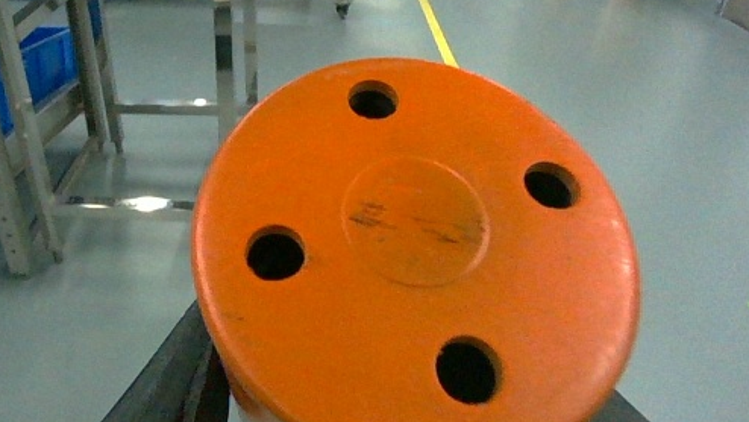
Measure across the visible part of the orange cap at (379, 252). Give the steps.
Actual size ≈ 5.0 cm
Endpoints: (205, 178), (626, 358)
Size in pixels = √((626 − 205)² + (358 − 178)²) = 458 px
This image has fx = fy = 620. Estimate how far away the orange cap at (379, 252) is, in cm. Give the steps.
Distance from the camera = focal length × actual size / size in pixels = 620 × 5.0 / 458 = 6.8 cm
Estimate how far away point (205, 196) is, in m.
0.070
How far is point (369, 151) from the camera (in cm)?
6.6
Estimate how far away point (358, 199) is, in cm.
6.5
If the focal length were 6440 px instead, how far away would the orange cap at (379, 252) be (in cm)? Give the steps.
Distance from the camera = focal length × actual size / size in pixels = 6440 × 5.0 / 458 = 70.3 cm
